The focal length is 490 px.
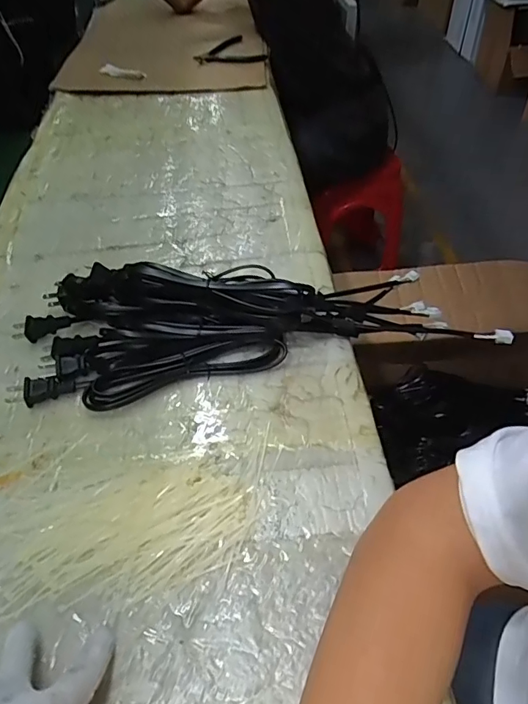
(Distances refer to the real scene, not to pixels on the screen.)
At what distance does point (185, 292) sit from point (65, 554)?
23.9 cm

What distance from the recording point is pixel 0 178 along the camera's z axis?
2.270 ft

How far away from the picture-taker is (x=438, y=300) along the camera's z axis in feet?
2.847

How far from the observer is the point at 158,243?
0.605 m

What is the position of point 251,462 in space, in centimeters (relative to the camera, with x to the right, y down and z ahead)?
(-1.0, 9.0, 39.7)

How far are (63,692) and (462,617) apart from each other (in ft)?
0.741

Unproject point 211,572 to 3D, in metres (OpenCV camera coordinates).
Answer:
(-0.037, 0.156, 0.344)

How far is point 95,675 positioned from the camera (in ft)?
0.932

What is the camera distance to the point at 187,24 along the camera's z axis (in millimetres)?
1166

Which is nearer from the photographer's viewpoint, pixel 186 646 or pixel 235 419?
pixel 186 646

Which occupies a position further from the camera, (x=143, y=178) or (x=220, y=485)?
(x=143, y=178)

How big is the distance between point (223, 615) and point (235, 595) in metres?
0.015

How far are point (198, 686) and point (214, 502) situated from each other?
4.55 inches

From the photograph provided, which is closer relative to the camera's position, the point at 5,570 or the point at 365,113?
the point at 5,570

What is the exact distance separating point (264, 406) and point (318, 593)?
0.161 metres

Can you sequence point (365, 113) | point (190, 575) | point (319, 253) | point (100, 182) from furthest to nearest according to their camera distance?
point (365, 113), point (100, 182), point (319, 253), point (190, 575)

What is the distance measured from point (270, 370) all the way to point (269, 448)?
0.283 feet

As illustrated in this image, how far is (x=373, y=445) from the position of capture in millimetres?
409

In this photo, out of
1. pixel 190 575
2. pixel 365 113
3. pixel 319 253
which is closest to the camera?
pixel 190 575

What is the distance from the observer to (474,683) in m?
0.450

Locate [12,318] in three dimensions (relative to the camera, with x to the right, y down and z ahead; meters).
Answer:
(-0.266, -0.035, 0.514)

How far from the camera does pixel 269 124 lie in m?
0.816

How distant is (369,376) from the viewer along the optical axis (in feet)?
2.965
